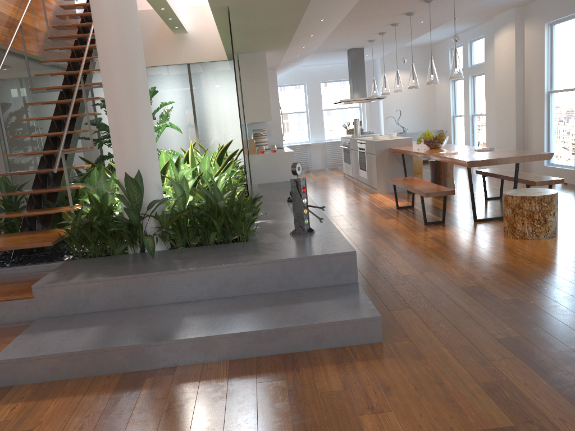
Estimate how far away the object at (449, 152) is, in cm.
589.5
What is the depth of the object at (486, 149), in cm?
587.1
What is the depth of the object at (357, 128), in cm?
960.4
